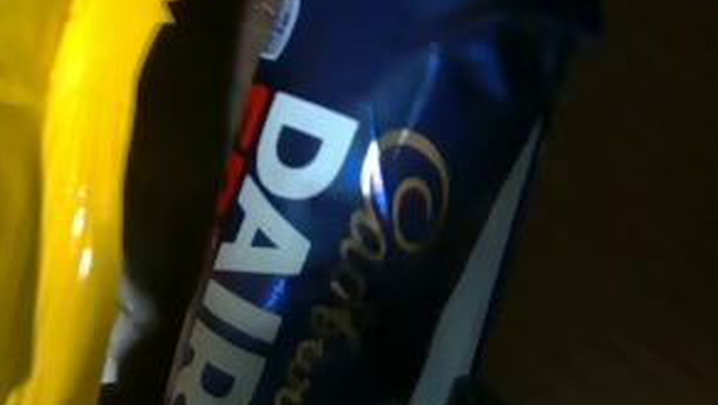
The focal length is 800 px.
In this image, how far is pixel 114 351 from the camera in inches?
3.80

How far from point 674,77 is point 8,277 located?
7.8cm

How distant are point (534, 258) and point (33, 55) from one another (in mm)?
63

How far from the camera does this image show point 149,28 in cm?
7.4

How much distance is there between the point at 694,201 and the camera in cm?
10.2

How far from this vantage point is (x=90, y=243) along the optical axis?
76 millimetres

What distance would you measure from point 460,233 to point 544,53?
0.75 inches

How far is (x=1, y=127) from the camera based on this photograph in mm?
71

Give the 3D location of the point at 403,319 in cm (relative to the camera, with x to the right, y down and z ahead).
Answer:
(0.4, 1.1, 7.8)

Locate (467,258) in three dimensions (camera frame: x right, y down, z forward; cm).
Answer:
(1.0, 0.5, 8.0)

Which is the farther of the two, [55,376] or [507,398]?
[507,398]

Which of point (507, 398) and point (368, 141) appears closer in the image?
point (368, 141)

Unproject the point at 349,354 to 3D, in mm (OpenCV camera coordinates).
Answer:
(-1, 14, 76)

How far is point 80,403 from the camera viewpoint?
7.8 cm

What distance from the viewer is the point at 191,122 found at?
93 millimetres

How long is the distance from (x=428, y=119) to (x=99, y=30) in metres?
0.032

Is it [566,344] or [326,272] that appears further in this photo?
[566,344]

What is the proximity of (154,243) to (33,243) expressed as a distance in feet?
0.069

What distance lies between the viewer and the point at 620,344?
4.11 inches

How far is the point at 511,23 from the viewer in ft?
0.245
